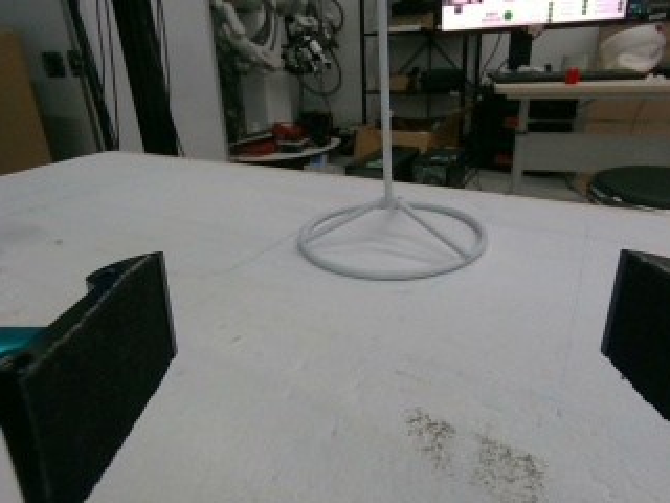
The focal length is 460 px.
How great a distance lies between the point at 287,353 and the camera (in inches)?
8.66

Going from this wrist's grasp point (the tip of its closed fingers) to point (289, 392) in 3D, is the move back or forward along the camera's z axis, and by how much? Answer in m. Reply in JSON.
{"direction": "forward", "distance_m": 0.083}

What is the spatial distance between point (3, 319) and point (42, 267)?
0.232ft

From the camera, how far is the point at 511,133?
8.974ft

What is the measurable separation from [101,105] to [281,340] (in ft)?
4.557

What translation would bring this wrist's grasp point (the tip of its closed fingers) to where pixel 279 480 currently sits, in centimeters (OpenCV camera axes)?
(-2.9, 7.2, 4.4)

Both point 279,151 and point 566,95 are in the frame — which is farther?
point 279,151

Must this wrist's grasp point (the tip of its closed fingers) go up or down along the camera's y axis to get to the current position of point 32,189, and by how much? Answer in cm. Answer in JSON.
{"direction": "up", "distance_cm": 7.7}

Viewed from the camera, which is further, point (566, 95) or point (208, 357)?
point (566, 95)

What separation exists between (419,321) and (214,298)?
0.120 metres

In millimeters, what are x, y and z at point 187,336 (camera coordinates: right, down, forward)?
(-77, 44, 238)

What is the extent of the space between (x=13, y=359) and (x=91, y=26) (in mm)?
1645

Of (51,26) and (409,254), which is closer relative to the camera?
(409,254)

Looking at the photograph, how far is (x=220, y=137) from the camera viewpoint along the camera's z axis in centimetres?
284.4

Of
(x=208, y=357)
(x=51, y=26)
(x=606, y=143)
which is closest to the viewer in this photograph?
(x=208, y=357)

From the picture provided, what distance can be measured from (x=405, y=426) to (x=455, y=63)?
11.418 feet

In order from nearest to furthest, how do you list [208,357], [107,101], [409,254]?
[208,357] < [409,254] < [107,101]

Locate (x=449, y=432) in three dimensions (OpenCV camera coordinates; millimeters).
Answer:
(43, 68, 171)

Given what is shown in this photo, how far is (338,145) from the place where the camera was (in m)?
3.533

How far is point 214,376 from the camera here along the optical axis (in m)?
0.208

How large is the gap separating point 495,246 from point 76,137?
2496mm

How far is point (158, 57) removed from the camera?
1433 mm

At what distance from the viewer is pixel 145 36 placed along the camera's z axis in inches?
53.74

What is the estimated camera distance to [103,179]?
548 millimetres

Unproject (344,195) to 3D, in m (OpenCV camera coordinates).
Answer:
(0.009, -0.053, 0.439)

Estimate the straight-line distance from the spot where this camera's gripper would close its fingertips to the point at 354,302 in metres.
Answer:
0.149

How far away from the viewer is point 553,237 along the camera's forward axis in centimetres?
32.7
